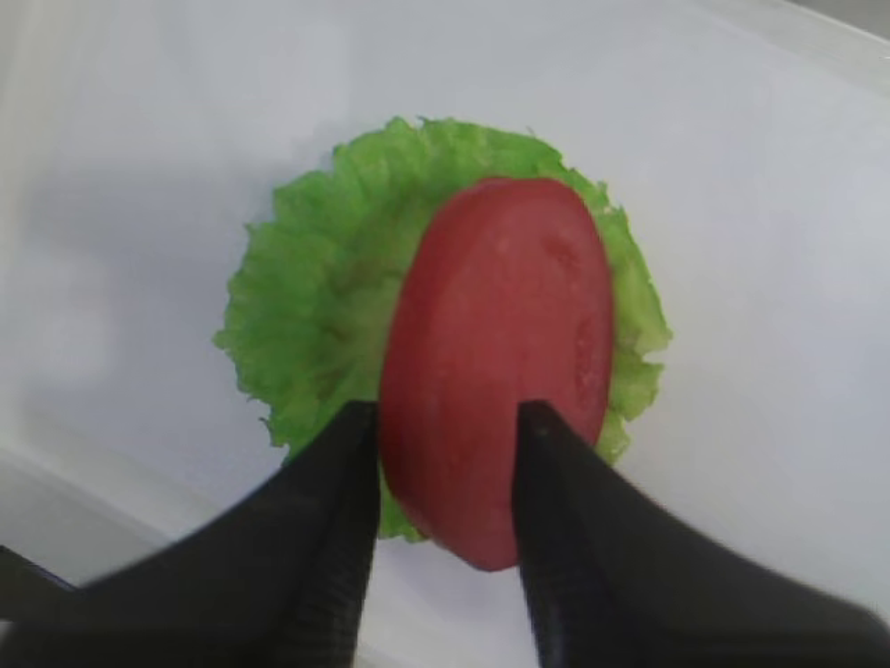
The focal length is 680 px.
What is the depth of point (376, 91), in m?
0.199
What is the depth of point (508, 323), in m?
0.117
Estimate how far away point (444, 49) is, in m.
0.194
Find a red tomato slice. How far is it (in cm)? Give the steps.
Pixel: (501, 361)
Opposite edges: (467, 563), (526, 179)
Size in the image = √((526 - 467)² + (563 - 179)²) = 389 px
True size ≈ 7.0 cm
Distance from the camera = focal length × true size / size in the image = 680 × 7.0 / 389 = 12.2 cm
